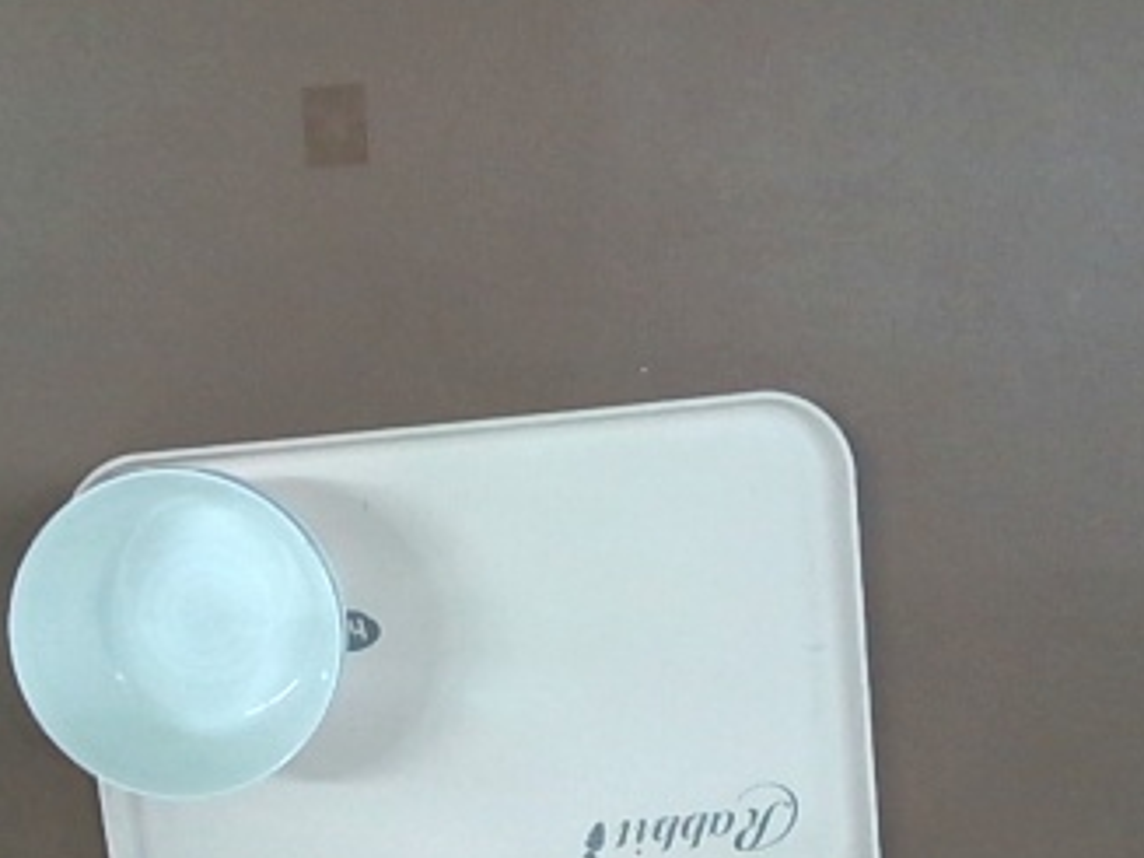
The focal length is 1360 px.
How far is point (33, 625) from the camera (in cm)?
48.5
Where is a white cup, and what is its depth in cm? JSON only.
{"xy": [180, 614], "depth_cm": 52.1}
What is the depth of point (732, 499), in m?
0.525
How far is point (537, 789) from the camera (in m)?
0.543
